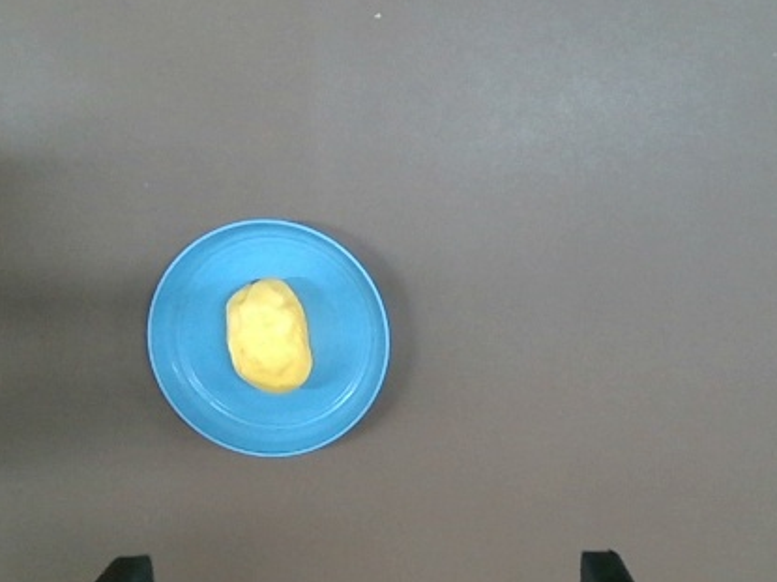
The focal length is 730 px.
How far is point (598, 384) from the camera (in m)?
0.611
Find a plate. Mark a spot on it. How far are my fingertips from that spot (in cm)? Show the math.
Where the fingertips would meet: at (368, 566), depth ≈ 16.4 cm
Plate: at (251, 421), depth ≈ 61.2 cm
Ahead = object depth − fingertip depth = 61.2 − 16.4 = 44.8 cm
Right of the fingertips ≈ -12.8 cm
Down from the fingertips ≈ 4.1 cm
Distance = √(ahead² + right² + down²) = √(44.8² + (-12.8)² + 4.1²) = 46.8 cm
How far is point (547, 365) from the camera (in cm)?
60.9
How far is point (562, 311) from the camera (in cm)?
60.1
